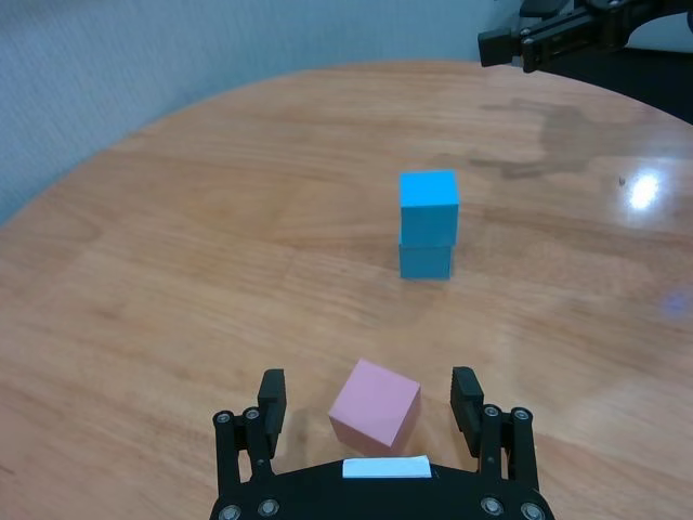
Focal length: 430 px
**Question:** Work out whether point (517, 116) or point (663, 440) is the more distant one.
**Answer:** Point (517, 116)

**Question:** How far is the pink block at pixel (375, 405) from me, looking through this camera? A rough figure will do. Spell it out.
**Answer:** Eighteen centimetres

**Question:** Is the distance from the camera to point (520, 105) greater than the distance to point (466, 410)?
**Answer:** Yes

**Question:** If I drew a straight line from the pink block at pixel (375, 405) to point (260, 276), how long would it be? A rough figure will do. Spell it out.
**Answer:** Thirteen centimetres

**Question:** Give me the range from the camera to point (86, 218). A rough figure will do. Spell it out.
**Answer:** Thirty-six centimetres

**Question:** distance from point (466, 410) to point (293, 65)? A rough figure will do. Spell it out.
**Answer:** Fifty-seven centimetres

